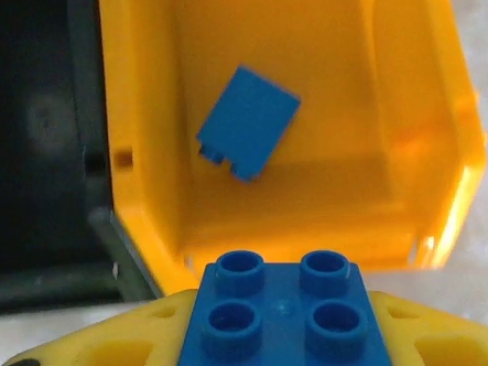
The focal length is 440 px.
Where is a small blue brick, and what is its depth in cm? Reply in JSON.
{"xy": [285, 337], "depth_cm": 6.5}
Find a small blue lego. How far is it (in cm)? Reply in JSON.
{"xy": [246, 124], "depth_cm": 18.5}
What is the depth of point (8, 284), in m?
0.17
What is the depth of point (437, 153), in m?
0.16
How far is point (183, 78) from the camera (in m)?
0.22
